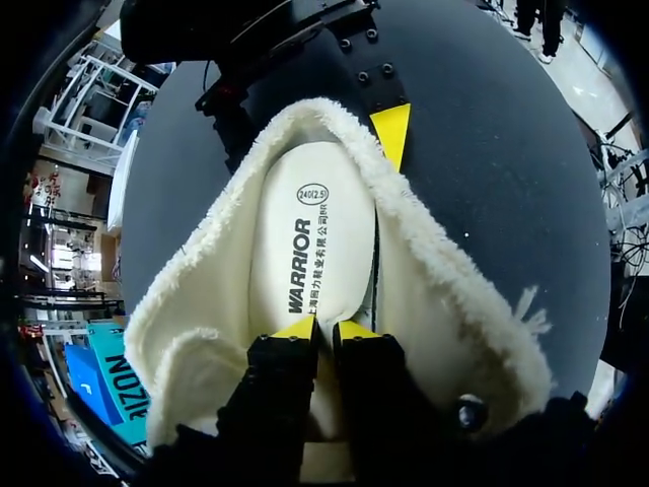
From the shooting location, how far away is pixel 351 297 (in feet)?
0.31

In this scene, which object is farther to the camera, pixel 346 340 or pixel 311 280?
pixel 311 280

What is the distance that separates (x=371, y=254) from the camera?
9.3 cm

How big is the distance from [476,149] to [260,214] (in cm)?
13.2

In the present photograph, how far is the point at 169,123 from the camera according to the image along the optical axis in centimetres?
24.5

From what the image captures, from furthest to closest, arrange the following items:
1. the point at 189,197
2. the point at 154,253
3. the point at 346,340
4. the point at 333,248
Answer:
the point at 154,253, the point at 189,197, the point at 333,248, the point at 346,340

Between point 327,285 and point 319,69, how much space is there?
175mm

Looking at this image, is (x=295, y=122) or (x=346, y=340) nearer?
(x=346, y=340)

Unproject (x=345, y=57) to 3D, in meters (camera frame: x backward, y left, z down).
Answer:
(-0.136, -0.016, -0.158)

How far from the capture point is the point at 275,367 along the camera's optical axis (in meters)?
0.06

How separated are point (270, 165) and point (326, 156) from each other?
0.03 meters

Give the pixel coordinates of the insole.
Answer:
(314, 233)

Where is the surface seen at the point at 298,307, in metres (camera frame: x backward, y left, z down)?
(-0.101, 0.014, 0.034)

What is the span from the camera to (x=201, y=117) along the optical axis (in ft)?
0.66

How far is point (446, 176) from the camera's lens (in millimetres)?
105

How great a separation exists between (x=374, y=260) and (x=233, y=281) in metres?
0.07

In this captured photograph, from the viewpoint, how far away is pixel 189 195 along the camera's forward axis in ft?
0.61

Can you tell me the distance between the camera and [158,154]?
241 mm
